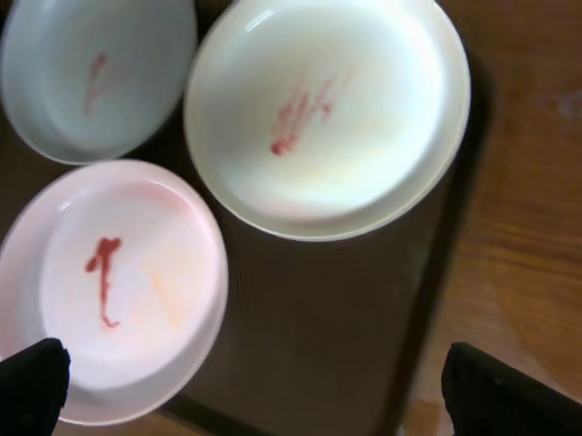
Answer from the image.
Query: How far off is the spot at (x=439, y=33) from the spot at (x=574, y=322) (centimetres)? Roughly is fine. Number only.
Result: 20
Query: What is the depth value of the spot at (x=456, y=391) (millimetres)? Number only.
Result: 93
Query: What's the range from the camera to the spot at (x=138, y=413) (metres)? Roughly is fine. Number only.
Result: 0.25
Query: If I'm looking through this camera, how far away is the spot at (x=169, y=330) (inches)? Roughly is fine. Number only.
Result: 11
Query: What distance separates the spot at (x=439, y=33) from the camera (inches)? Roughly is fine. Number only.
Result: 11
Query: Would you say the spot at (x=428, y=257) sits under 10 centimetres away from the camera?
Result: No
